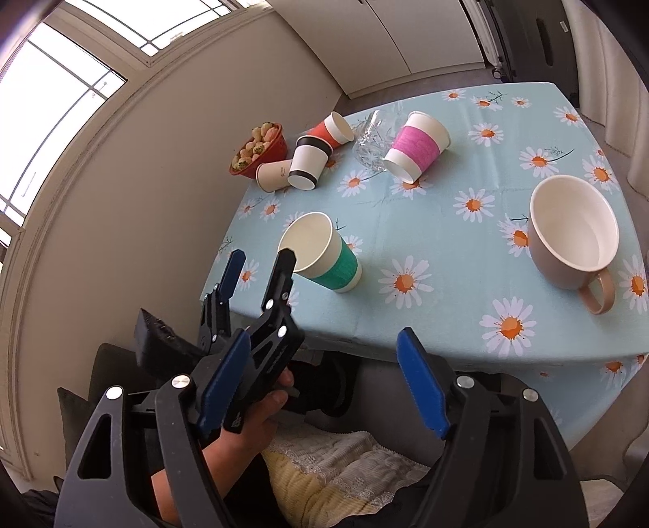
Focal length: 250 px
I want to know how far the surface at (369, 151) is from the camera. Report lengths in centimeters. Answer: About 35.0cm.
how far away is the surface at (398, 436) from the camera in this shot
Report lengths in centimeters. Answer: Its depth is about 52.7cm.
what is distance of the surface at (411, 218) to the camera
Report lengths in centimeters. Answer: It's about 31.3cm away.
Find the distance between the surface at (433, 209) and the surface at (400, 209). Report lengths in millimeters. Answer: My estimate is 48mm.
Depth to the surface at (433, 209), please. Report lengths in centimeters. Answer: About 29.8cm from the camera.
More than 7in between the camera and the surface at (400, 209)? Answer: yep
